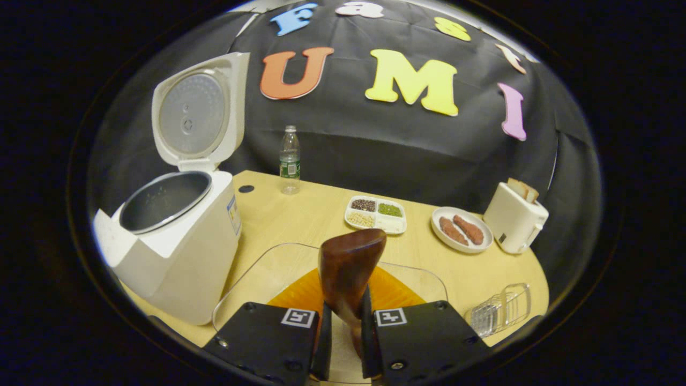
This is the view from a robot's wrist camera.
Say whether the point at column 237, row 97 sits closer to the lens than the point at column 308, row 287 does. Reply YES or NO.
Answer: NO
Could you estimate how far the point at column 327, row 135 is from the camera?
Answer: about 587 millimeters
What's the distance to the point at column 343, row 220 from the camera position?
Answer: about 411 millimeters
